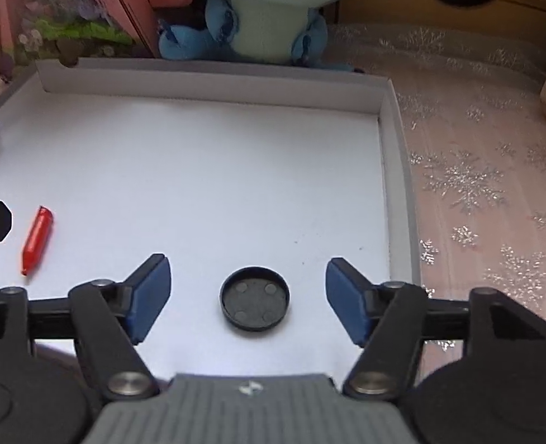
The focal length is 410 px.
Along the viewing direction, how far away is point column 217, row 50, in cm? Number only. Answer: 29
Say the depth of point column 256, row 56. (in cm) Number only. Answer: 29
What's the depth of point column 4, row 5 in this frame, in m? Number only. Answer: 0.28
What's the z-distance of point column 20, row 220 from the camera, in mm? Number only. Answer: 230
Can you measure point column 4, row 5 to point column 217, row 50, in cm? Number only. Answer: 21
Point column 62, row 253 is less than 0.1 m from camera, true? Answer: Nope
